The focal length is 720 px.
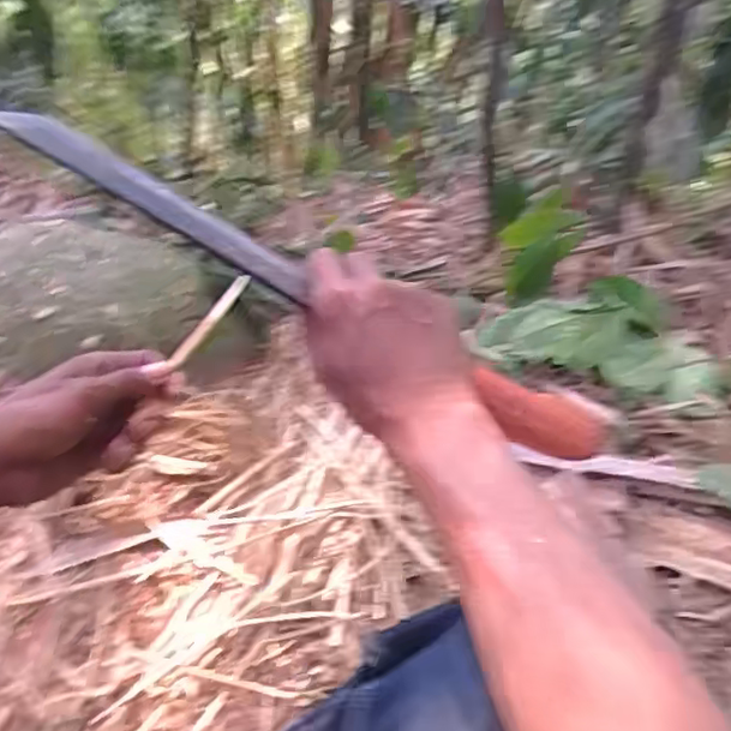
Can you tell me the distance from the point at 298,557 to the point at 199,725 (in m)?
0.195

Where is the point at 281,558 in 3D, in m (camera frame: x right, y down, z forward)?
(-0.094, 0.216, 0.820)

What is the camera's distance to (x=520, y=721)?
0.844ft

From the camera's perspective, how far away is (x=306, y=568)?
2.723ft

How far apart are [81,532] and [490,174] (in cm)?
153.2

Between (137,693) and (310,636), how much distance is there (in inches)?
7.02

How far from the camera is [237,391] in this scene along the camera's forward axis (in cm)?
99.0

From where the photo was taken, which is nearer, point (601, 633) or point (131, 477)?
point (601, 633)

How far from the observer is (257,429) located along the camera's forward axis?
0.966m

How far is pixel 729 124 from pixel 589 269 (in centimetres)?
109.4

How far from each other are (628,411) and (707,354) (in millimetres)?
217

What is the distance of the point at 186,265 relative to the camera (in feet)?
3.498

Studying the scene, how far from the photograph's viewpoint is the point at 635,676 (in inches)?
9.58

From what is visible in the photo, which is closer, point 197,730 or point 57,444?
point 57,444

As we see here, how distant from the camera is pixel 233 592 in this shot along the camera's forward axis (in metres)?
0.806

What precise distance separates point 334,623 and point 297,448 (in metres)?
0.241

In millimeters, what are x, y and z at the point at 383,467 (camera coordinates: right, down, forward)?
(24, 133, 948)

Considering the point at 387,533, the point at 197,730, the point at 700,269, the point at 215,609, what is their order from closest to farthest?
the point at 197,730 → the point at 215,609 → the point at 387,533 → the point at 700,269

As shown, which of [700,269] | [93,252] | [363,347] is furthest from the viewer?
[700,269]

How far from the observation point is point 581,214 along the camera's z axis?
130.7 centimetres

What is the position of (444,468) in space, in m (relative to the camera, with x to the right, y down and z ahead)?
(0.036, 0.047, 0.330)

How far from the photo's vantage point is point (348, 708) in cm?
35.9

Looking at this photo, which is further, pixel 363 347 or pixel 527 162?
pixel 527 162
